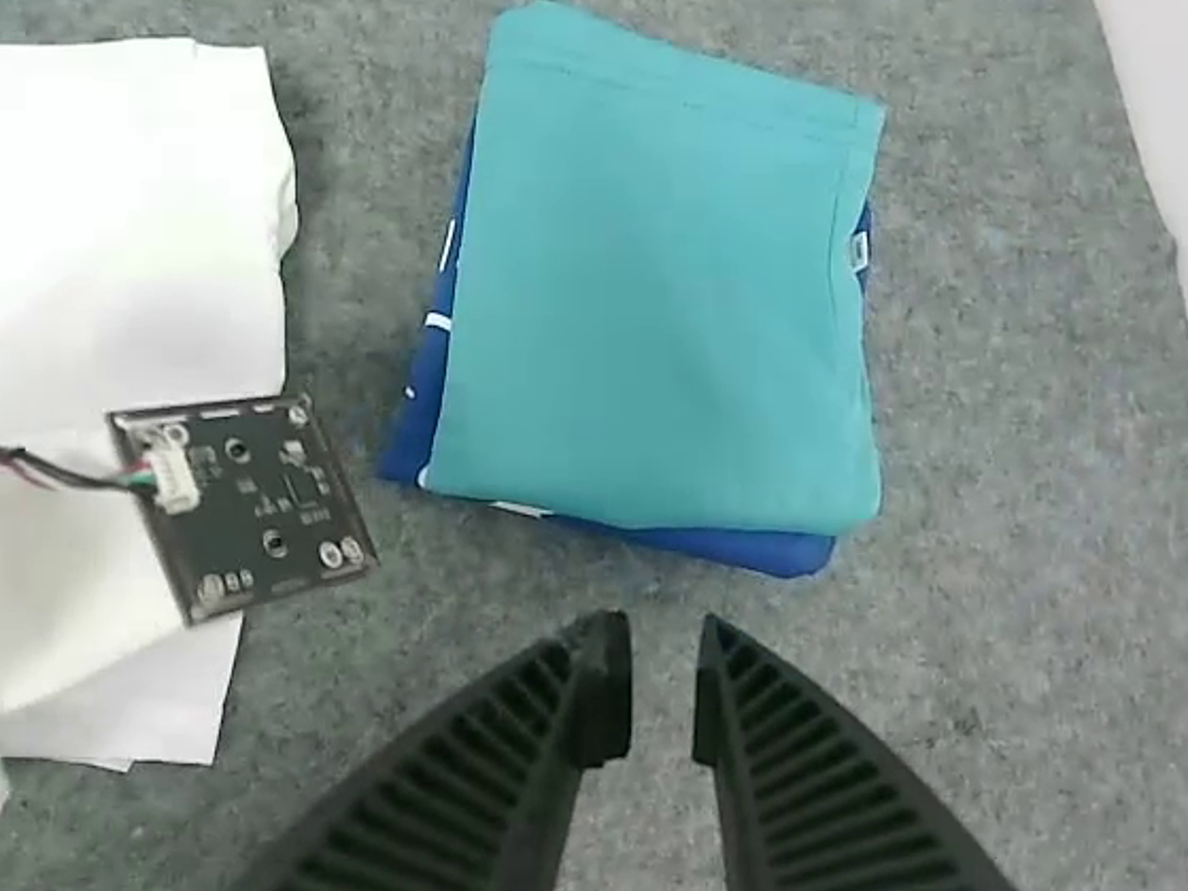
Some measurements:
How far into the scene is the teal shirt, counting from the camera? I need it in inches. The z-distance from the camera to the teal shirt is 12.3 in.
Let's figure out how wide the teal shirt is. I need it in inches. Side to side, the width of the teal shirt is about 5.6 in.
